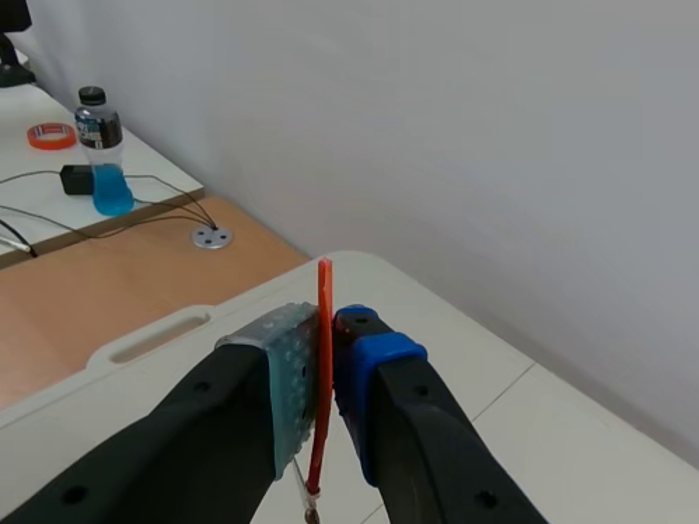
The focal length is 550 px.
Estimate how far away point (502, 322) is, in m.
0.77
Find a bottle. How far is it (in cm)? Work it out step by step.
Location: (100, 131)
Endpoints: (89, 87), (118, 213)
Size in the image = √((118 − 89)² + (213 − 87)²) = 129 px
Physical size ≈ 22.1 cm
Distance from the camera = focal length × physical size ÷ size in the image = 550 × 22.1 ÷ 129 = 94.2 cm
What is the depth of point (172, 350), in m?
0.52
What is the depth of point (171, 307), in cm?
85.8
